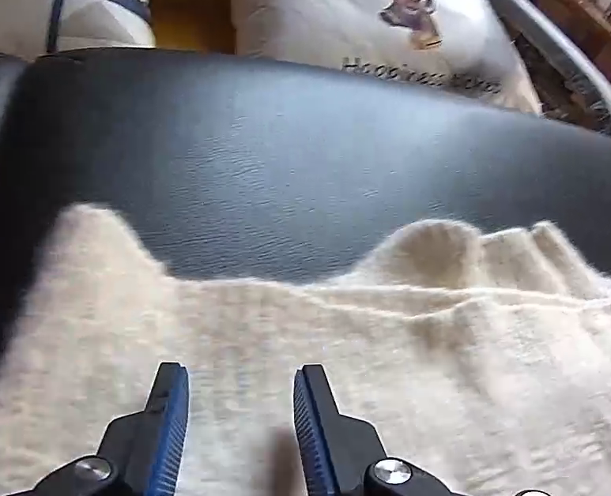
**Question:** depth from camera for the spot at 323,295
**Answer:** About 18 cm

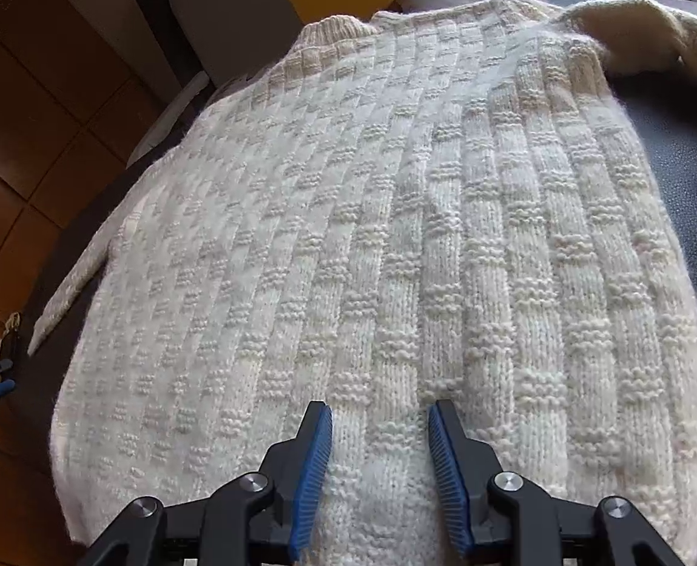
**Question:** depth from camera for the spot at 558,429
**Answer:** About 10 cm

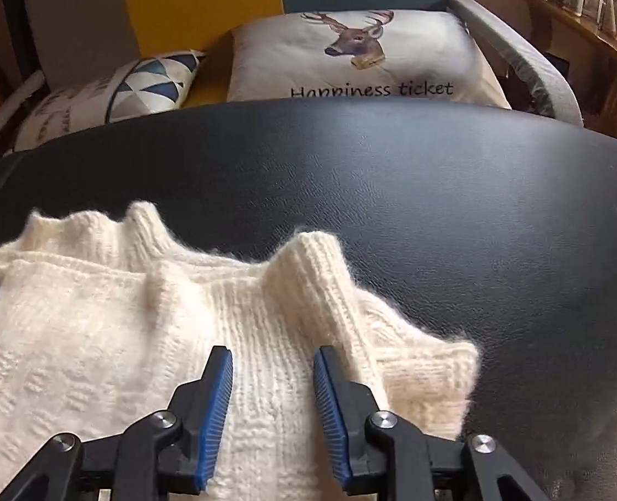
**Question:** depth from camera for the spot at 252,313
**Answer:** About 15 cm

